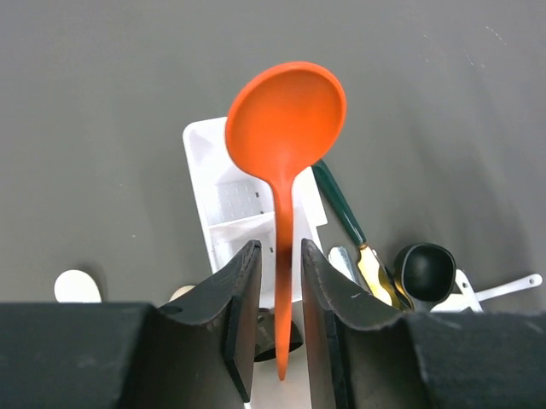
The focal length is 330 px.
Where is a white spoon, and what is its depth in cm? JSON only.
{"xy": [74, 285], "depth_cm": 23.0}
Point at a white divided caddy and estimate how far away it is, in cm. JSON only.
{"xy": [234, 200], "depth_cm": 26.6}
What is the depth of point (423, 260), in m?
0.27
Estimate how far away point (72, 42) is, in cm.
27.5
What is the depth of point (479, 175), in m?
0.31
